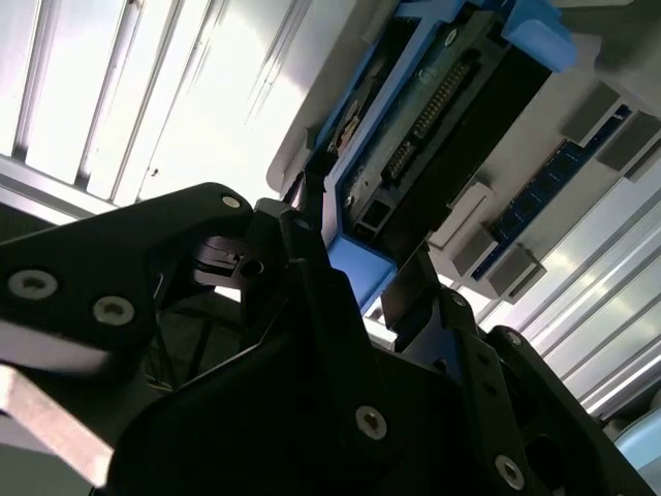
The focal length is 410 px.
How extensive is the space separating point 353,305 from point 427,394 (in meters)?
0.023

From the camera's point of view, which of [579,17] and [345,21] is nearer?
[579,17]

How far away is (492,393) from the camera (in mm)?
84

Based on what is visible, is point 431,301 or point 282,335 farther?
point 431,301

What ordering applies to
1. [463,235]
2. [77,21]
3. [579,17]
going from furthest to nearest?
[463,235]
[77,21]
[579,17]

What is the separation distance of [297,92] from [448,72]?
161 millimetres

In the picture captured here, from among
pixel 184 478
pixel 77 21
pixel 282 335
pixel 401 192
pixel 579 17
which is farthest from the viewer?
pixel 77 21

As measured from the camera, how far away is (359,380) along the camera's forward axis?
70 mm

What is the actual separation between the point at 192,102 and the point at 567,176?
0.771ft

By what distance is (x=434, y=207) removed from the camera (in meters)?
0.119

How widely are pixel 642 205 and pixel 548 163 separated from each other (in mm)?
96

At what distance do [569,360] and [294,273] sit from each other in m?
0.377

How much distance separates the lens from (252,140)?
0.874ft

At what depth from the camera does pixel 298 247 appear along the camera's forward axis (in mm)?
104

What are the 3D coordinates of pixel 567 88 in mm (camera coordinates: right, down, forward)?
(146, -96, 247)

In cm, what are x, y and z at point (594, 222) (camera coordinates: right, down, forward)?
(19.9, -1.8, 30.4)

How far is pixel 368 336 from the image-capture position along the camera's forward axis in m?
0.082

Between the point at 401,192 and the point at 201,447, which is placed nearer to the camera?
the point at 201,447

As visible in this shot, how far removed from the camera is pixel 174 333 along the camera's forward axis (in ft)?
4.320

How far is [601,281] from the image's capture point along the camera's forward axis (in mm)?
331

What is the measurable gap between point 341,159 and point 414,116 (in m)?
0.049

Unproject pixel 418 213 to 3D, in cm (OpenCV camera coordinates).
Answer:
(2.6, -1.0, 12.0)

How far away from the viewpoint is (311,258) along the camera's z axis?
100 millimetres
